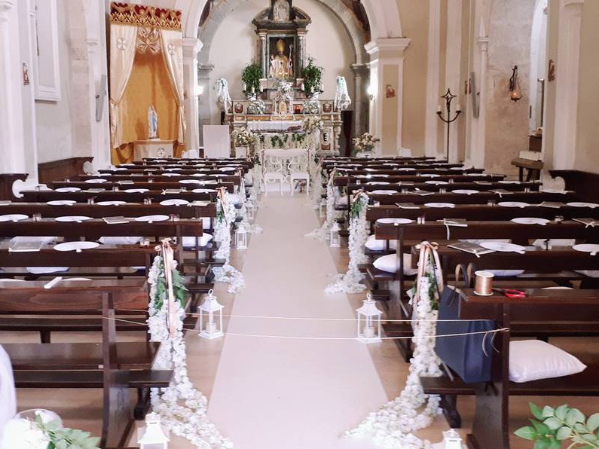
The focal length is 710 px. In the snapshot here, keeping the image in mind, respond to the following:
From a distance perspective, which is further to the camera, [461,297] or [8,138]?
[8,138]

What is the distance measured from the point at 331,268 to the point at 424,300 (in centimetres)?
360

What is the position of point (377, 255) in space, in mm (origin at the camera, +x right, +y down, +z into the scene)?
(670, 271, 6162)

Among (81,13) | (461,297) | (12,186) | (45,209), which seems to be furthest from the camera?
(81,13)

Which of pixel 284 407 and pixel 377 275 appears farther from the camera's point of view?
pixel 377 275

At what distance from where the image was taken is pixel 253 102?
1965cm

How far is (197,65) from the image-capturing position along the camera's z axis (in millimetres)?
18512

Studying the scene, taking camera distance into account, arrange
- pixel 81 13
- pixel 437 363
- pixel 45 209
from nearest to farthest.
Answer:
1. pixel 437 363
2. pixel 45 209
3. pixel 81 13

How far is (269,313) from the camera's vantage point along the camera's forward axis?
5.63 metres

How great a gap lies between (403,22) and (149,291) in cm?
1395

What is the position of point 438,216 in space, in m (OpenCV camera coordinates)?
(1.12, -0.06, 5.73)

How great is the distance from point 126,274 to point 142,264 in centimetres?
179

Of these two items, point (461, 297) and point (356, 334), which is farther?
point (356, 334)

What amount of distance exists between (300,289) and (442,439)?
3.07 m

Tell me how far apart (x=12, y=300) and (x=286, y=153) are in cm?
1244

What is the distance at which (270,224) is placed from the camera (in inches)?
401

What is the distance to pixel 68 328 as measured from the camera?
13.1 feet

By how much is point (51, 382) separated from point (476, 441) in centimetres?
191

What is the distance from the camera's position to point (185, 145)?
16059 mm

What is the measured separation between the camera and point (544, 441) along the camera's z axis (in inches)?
75.4

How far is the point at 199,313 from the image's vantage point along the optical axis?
5324 mm

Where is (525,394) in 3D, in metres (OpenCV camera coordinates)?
(0.96, 0.72, 3.04)

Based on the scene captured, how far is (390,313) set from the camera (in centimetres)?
514
